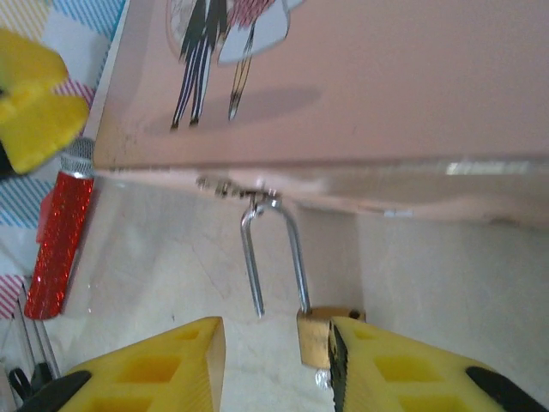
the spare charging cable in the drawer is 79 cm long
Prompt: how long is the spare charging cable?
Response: 79 cm

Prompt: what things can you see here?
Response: a pink box with a drawing on it, an open padlock, a glittery toy microphone, a patterned cloth and some yellow gripper fingers.

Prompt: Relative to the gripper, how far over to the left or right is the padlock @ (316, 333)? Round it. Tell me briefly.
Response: From here, 2 centimetres to the right.

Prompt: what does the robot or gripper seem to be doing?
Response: handling the padlock on the box's latch

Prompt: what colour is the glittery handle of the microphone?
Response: it's red.

